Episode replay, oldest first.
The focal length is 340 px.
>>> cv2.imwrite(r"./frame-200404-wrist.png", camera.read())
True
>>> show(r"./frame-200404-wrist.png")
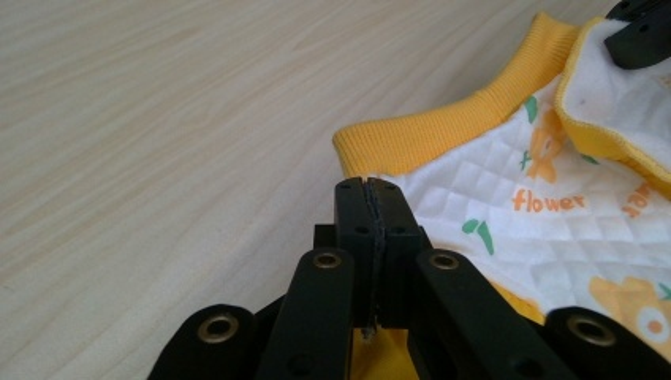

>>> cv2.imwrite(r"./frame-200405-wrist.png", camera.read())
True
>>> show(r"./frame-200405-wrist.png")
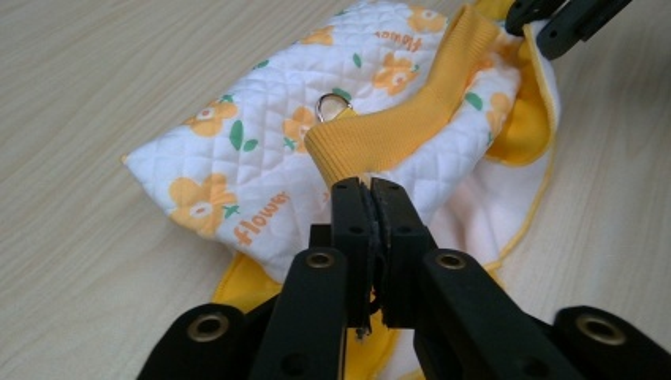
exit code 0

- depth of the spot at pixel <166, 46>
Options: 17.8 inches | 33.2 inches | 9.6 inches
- 9.6 inches
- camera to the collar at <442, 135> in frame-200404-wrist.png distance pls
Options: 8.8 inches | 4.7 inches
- 4.7 inches
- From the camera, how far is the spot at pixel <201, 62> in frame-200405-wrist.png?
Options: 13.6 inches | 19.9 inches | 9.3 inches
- 9.3 inches
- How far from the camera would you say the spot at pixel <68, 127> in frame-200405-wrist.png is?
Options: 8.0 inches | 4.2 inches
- 8.0 inches
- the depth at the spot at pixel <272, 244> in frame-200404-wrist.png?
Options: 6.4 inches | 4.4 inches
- 6.4 inches
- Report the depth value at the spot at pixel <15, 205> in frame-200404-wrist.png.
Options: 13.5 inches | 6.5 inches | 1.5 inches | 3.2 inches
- 6.5 inches
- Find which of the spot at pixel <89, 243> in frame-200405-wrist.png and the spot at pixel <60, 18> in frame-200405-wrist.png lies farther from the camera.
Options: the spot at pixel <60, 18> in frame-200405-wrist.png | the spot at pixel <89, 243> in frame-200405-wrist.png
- the spot at pixel <60, 18> in frame-200405-wrist.png
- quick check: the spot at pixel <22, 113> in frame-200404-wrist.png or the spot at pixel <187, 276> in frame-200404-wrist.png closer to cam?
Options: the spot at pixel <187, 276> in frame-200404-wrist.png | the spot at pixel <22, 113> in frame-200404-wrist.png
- the spot at pixel <187, 276> in frame-200404-wrist.png
